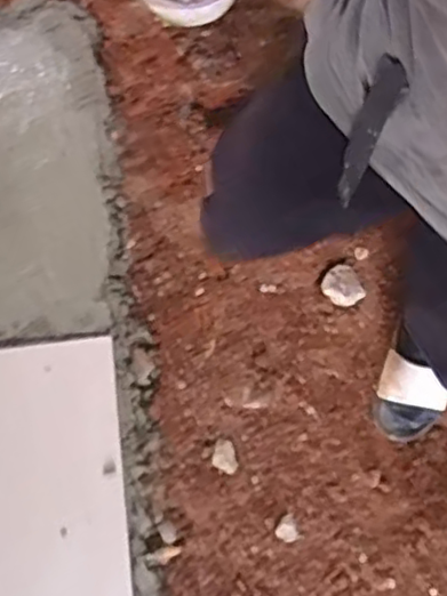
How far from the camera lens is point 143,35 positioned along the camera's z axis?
4.506 ft

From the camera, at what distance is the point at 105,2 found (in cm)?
136.5

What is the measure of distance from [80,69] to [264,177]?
28.15 inches

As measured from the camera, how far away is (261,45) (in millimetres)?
1361

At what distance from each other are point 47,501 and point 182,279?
0.42 metres

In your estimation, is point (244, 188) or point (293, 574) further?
point (293, 574)

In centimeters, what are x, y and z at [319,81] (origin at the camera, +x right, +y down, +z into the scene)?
(8.3, -18.6, 60.2)

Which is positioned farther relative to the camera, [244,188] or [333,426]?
[333,426]

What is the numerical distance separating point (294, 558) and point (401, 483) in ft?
0.70

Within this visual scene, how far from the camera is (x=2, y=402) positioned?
124.5 cm

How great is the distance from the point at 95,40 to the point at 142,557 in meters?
0.93

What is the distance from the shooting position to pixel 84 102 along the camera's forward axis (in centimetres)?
131.8

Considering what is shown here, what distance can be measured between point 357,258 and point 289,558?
0.51 metres

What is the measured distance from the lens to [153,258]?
1.32m

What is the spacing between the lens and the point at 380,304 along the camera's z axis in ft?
4.25

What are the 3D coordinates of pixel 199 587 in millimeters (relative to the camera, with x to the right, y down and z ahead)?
(-39, 457, 1246)

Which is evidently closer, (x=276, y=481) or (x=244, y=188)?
(x=244, y=188)

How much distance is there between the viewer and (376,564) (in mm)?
1244

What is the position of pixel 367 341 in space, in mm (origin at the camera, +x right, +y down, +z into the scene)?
(251, 72, 1287)

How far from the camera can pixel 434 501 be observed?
4.116 feet

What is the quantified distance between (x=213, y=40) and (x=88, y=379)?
68.1cm
